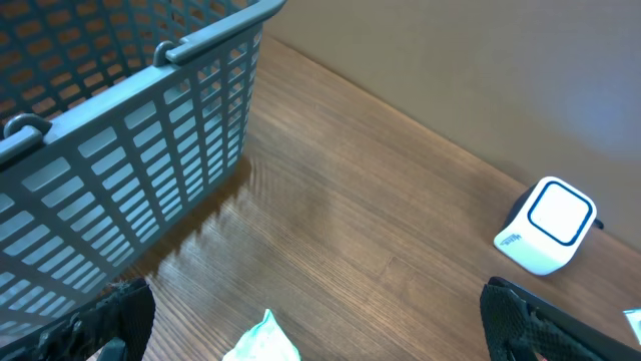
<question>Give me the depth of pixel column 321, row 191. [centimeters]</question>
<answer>51.8 centimeters</answer>
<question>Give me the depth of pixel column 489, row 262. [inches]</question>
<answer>19.6 inches</answer>
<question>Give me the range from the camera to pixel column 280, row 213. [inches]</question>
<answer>19.0 inches</answer>
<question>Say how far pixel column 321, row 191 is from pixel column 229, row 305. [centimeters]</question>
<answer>21.3 centimeters</answer>
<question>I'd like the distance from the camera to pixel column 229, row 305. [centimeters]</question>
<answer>40.0 centimeters</answer>
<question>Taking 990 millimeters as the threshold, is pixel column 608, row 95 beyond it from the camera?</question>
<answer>No</answer>
